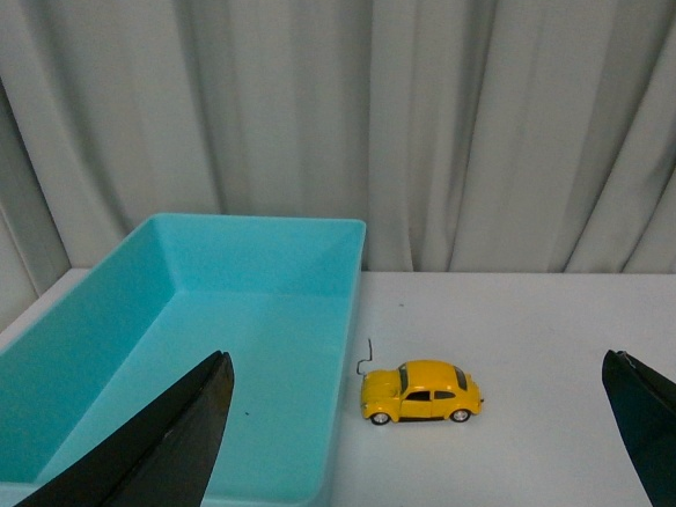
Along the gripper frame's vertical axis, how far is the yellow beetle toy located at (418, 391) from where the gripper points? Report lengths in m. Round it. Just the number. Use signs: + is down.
0.22

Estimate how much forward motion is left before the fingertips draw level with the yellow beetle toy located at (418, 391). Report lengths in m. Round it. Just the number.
0.20

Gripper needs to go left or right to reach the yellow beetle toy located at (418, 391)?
right

